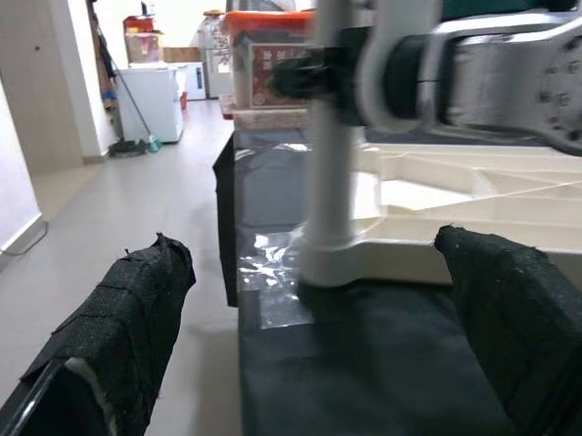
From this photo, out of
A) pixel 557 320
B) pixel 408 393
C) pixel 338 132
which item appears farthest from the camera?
pixel 338 132

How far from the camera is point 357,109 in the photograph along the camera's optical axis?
0.786 feet

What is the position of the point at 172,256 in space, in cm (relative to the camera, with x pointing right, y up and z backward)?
(-2.7, -0.9, -8.9)

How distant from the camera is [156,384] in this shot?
0.263ft

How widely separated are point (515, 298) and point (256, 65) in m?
1.204

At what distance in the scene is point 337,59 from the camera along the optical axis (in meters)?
0.238

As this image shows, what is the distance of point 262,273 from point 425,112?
0.634 ft

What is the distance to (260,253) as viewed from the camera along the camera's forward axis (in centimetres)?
37.0

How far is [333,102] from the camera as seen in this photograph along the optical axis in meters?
0.256

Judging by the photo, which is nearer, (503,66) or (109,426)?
(109,426)

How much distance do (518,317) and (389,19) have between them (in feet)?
0.609

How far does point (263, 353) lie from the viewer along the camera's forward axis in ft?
0.816

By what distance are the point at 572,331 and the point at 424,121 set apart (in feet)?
0.556

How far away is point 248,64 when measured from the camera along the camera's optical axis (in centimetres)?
117.6

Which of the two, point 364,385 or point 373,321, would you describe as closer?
point 364,385

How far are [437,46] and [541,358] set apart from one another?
0.166 m

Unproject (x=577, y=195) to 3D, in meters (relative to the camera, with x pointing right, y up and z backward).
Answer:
(0.281, 0.023, -0.387)

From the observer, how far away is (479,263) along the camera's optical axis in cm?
8.5

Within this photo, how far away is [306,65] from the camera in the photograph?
25.1 cm

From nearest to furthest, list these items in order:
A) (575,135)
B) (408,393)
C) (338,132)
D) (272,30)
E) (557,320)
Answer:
1. (557,320)
2. (575,135)
3. (408,393)
4. (338,132)
5. (272,30)

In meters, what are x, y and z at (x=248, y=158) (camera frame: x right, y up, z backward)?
(-0.071, 0.099, -0.662)

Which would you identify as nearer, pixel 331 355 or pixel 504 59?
pixel 504 59

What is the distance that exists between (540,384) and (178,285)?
0.073 meters
